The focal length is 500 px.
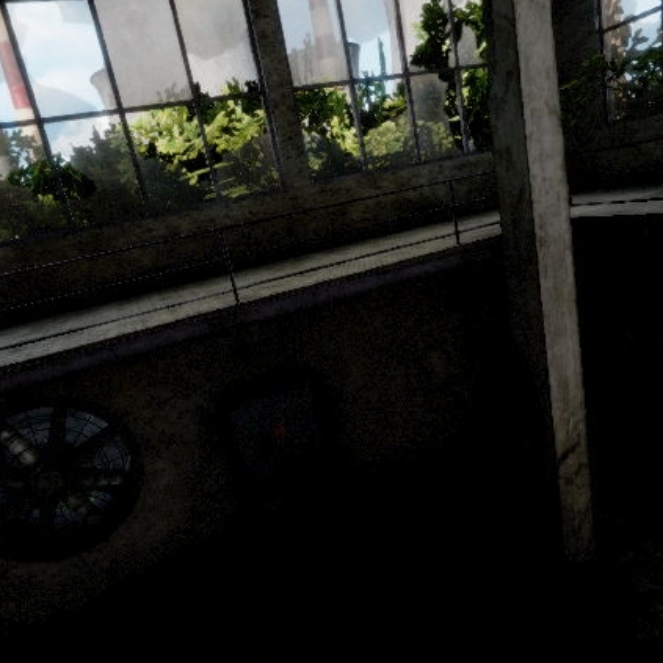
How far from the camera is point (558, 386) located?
5.39 meters

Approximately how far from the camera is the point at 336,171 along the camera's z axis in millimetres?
12434

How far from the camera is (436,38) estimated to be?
56.1 feet

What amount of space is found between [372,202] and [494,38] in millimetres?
3036

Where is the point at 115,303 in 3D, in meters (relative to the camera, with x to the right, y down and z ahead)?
(-2.68, -0.35, 6.14)

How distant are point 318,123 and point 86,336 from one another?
35.5 feet

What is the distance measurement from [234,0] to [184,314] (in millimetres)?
81685

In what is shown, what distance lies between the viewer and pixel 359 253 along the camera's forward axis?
6195mm

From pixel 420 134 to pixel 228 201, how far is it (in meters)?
12.8

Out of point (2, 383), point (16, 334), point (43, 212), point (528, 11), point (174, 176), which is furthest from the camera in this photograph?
point (43, 212)

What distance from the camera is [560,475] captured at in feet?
18.5

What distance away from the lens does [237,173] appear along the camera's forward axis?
11.6m

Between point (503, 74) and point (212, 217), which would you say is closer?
point (503, 74)

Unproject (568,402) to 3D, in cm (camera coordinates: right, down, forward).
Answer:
(255, 76, 549)

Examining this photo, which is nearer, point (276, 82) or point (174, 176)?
point (276, 82)

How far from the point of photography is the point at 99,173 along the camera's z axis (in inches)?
759

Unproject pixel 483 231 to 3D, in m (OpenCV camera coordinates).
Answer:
(1.78, -1.18, 5.91)

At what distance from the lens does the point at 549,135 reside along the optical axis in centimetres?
479

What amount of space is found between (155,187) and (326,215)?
7.86 metres

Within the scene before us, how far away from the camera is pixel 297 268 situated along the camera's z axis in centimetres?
592

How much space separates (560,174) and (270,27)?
420 centimetres

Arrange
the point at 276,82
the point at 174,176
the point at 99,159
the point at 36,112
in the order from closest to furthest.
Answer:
the point at 36,112 → the point at 276,82 → the point at 174,176 → the point at 99,159

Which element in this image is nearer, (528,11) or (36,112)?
(528,11)
